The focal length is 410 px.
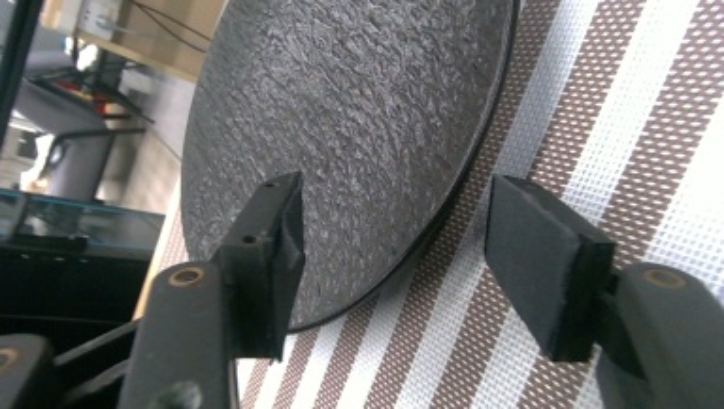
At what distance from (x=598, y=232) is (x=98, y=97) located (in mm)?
3495

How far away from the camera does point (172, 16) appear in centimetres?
120.4

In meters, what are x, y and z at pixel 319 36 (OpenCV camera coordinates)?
(-0.020, -0.080, 0.193)

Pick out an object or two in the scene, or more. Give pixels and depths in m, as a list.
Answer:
- mat (606,123): 0.106 m

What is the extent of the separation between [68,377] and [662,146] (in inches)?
4.96

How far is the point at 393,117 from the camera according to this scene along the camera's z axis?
14.6 centimetres

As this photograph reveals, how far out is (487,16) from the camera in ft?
0.369

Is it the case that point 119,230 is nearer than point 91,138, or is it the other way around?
point 119,230

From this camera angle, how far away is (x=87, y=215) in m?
1.508

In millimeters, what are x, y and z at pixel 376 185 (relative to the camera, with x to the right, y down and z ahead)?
(5, -7, 144)

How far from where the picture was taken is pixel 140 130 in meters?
2.877

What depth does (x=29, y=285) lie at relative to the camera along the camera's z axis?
1.003 m

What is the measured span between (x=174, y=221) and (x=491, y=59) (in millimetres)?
268

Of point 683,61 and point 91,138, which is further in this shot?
point 91,138

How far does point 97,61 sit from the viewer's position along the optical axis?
8.818ft

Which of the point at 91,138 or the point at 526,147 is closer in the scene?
the point at 526,147

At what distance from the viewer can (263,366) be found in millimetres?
190

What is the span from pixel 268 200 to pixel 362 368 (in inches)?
3.31
